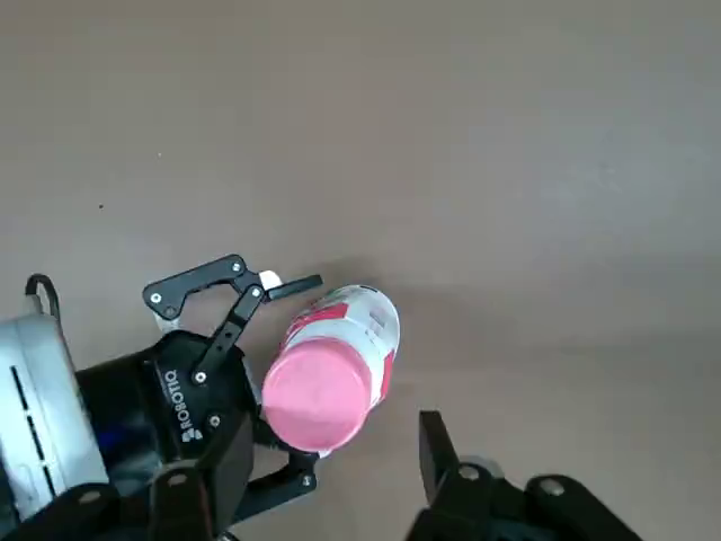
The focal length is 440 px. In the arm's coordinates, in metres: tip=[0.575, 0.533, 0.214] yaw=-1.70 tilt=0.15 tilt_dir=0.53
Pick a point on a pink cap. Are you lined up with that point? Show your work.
Pink cap: pixel (317, 388)
Going straight down, the gripper lands at: (338, 424)
Offset right in the picture: about -0.008 m
Offset up in the picture: about 0.013 m
Picture right, in the arm's axes = (cos(yaw), sin(yaw)) = (cos(-1.70), sin(-1.70)) = (-0.129, -0.992)
Picture up, in the arm's axes = (-sin(yaw), cos(yaw)) = (0.992, -0.129)
Move = offset right * picture right + offset up * picture up = -0.008 * (-0.129, -0.992) + 0.013 * (0.992, -0.129) = (0.014, 0.006) m
Goal = tip + move = (0.575, 0.533) + (0.014, 0.006) = (0.589, 0.539) m
Length of the move = sqrt(0.014^2 + 0.006^2) = 0.015 m
Lined up (within 0.02 m)? 0.015 < 0.02, so yes
